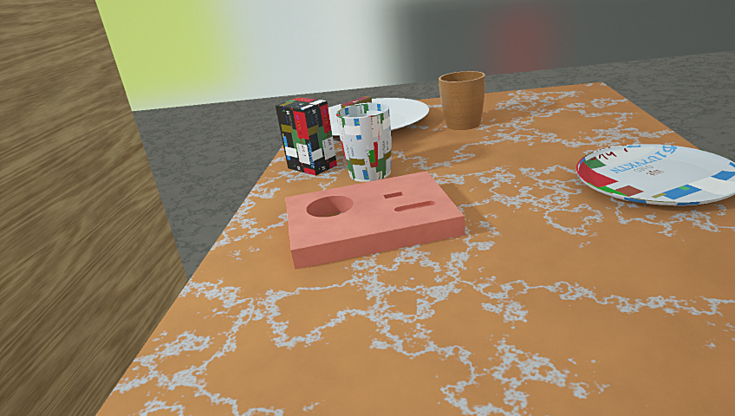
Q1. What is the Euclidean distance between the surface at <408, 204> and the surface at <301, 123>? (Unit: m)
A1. 0.205 m

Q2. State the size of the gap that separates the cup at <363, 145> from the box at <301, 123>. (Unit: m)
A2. 0.028 m

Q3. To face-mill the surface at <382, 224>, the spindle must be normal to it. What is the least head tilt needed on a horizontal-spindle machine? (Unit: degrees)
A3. 90 degrees

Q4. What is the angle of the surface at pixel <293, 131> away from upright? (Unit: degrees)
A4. 0 degrees

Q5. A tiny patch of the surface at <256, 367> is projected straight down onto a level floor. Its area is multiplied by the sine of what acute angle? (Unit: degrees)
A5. 90 degrees

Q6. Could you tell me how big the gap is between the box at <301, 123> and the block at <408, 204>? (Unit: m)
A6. 0.097 m

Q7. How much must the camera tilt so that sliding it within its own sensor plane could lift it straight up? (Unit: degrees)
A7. 26 degrees

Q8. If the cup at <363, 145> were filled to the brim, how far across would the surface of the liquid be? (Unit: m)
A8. 0.057 m

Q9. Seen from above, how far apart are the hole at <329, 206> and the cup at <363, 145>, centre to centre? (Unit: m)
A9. 0.132 m

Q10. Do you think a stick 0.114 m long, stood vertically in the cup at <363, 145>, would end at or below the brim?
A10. No

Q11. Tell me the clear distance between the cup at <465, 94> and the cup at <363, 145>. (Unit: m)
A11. 0.143 m

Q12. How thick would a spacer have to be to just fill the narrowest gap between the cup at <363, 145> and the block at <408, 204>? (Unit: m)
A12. 0.044 m

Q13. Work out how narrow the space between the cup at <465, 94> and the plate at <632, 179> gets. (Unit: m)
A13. 0.195 m

